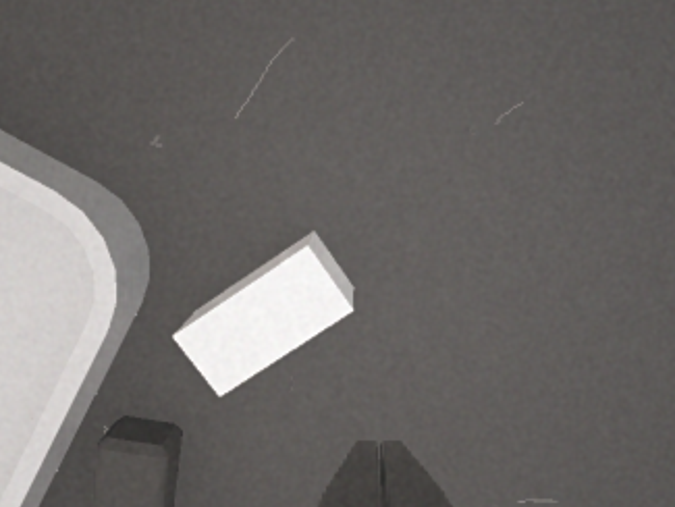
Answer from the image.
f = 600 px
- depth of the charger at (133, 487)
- 20.7 centimetres.
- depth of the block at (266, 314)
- 18.7 centimetres.
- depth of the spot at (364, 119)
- 20.1 centimetres.
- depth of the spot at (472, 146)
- 20.1 centimetres.
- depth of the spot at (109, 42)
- 19.9 centimetres.
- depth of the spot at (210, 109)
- 20.2 centimetres.
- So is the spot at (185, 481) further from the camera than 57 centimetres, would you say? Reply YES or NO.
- NO.
